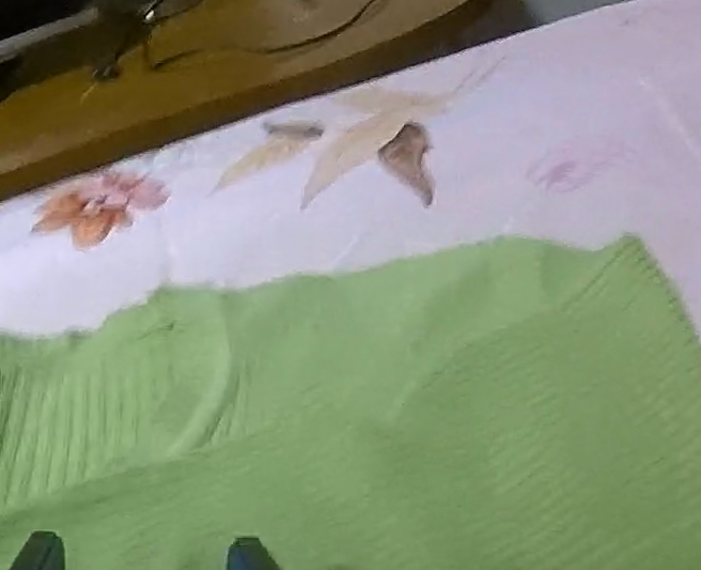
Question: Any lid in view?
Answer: no

Question: Give me the depth of pixel (571,72). I need it in centimeters. Digits only.
Answer: 40.8

Question: Give a pixel on any sheet, and its distance along the optical axis in centimeters.
Answer: (700,122), 35.2 cm

